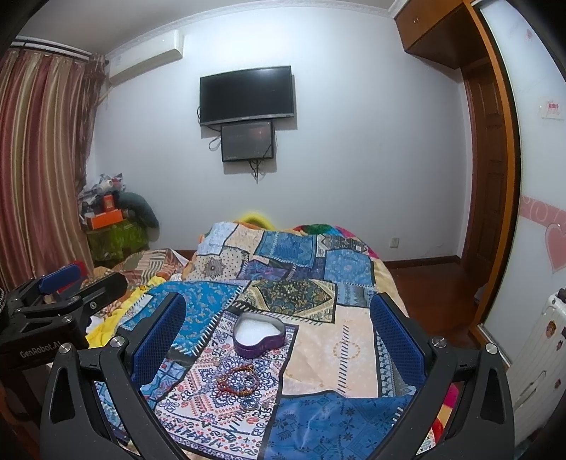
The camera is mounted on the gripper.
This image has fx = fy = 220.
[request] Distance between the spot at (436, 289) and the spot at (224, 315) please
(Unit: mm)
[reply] about 1747 mm
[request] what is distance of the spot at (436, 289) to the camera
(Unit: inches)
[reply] about 55.1 in
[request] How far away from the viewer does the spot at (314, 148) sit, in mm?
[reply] about 1532 mm
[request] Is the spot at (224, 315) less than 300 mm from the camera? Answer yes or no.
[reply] no
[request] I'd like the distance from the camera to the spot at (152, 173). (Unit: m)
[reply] about 1.661 m
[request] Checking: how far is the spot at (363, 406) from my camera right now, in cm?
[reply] about 20.2 cm
